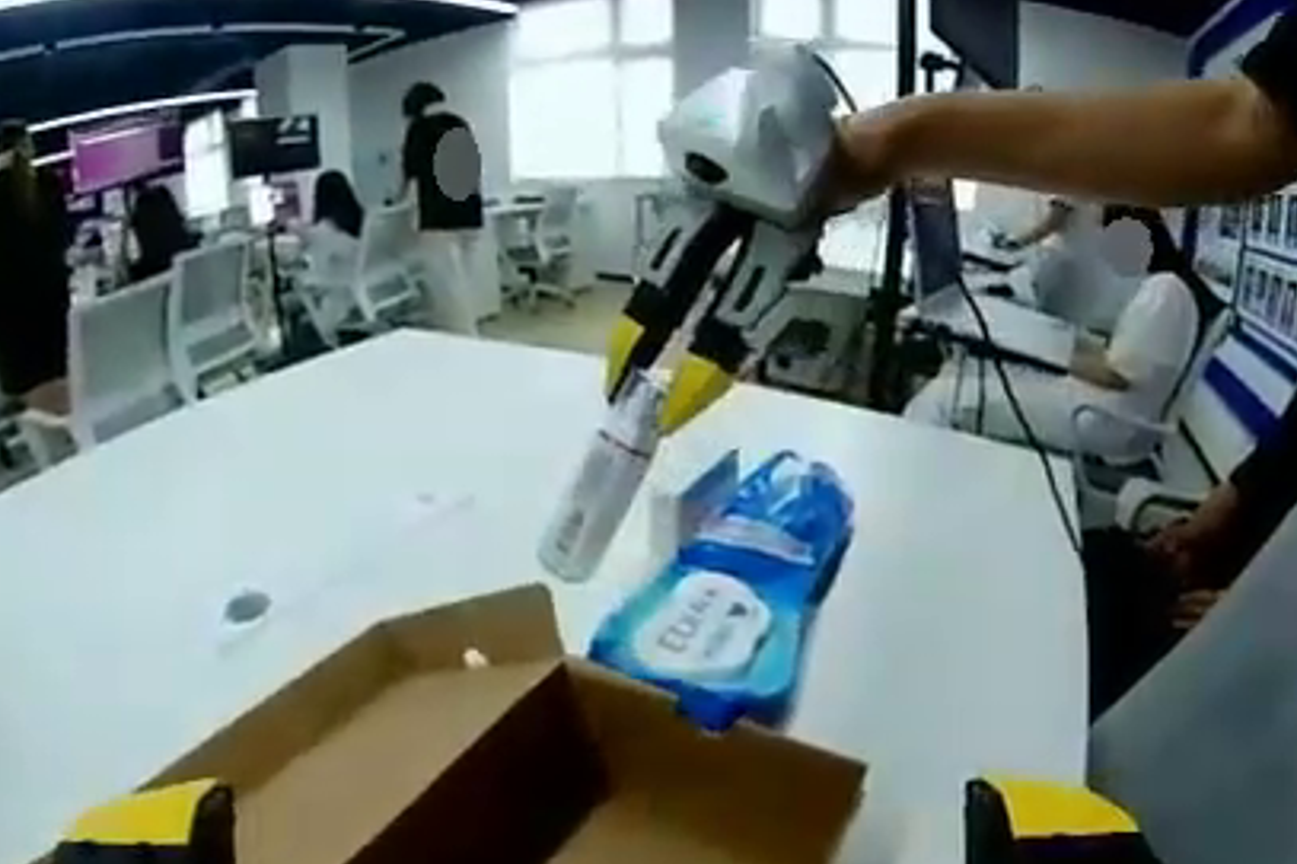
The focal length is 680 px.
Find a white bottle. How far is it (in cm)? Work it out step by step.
Position in the image: (603, 486)
Opposite edges: (562, 574), (655, 382)
Size in pixels = sqrt((655 - 562)^2 + (574 - 382)^2) = 213 px
Real size ≈ 11.4 cm
Depth = focal length * real size / size in pixels = 680 * 11.4 / 213 = 36.4 cm
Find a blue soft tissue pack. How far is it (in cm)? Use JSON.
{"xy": [718, 626], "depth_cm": 42.2}
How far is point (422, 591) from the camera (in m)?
0.513
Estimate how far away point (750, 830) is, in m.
0.297
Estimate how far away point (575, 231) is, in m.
4.916
